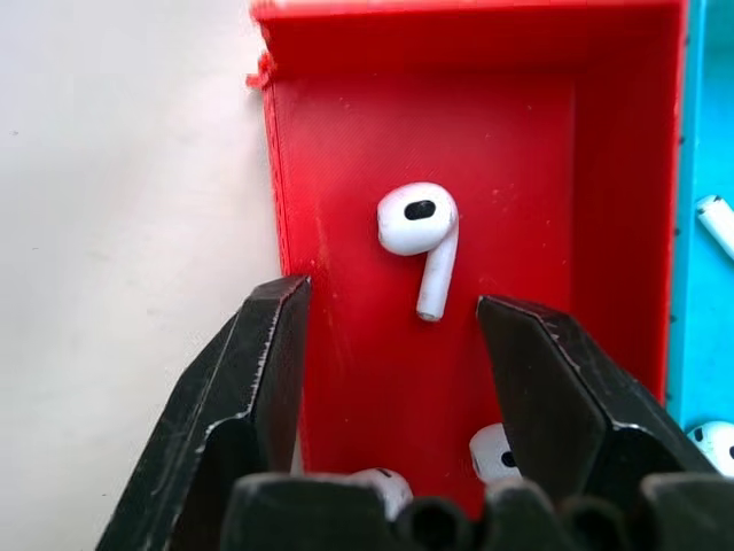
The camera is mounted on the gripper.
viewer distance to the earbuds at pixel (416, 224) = 9.5 centimeters
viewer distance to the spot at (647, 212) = 8.2 centimeters
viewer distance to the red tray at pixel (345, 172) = 10.4 centimeters
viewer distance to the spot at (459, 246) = 10.7 centimeters
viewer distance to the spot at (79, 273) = 10.5 centimeters
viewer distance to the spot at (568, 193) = 10.7 centimeters
